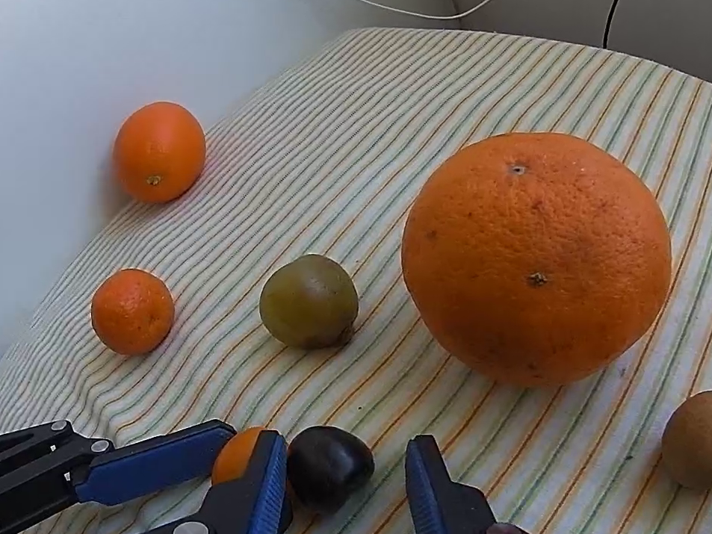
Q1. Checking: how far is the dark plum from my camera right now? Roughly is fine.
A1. 116mm

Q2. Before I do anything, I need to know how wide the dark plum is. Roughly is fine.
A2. 24mm

